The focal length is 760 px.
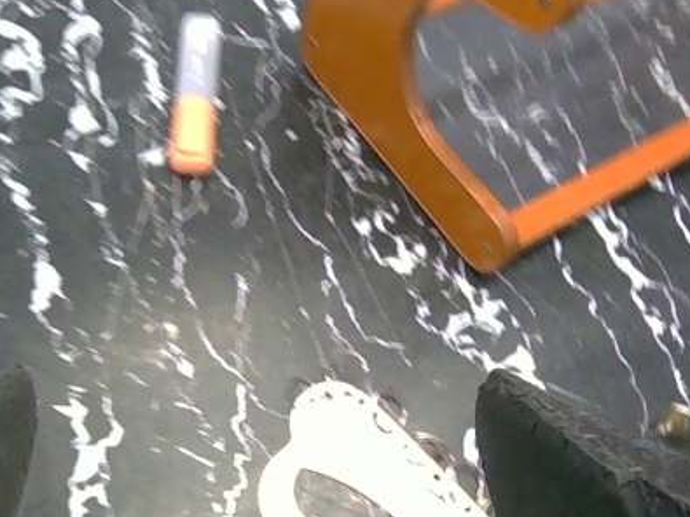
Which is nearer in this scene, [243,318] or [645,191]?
[243,318]

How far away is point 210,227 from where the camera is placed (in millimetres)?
408

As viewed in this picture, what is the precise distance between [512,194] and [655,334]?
0.111m

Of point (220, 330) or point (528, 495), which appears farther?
point (220, 330)

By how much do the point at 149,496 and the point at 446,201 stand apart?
219 mm

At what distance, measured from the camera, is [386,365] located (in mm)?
388

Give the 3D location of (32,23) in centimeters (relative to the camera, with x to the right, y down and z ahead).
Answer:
(-19.5, -14.6, 45.7)

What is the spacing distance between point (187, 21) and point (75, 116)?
9.5 cm

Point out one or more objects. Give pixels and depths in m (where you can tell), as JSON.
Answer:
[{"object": "orange rack", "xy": [413, 60]}, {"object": "orange-and-grey tube", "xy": [194, 95], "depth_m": 0.437}]

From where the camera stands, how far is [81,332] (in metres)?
0.361

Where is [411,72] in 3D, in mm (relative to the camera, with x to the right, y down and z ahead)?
(34, -99, 412)

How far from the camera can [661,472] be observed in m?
0.095

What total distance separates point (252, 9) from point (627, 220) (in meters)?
0.271

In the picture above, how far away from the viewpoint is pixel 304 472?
349mm

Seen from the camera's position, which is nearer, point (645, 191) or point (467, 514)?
point (467, 514)

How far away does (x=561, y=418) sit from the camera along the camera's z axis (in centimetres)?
11.6

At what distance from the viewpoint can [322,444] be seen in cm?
35.8

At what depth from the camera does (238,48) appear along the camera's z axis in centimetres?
48.1
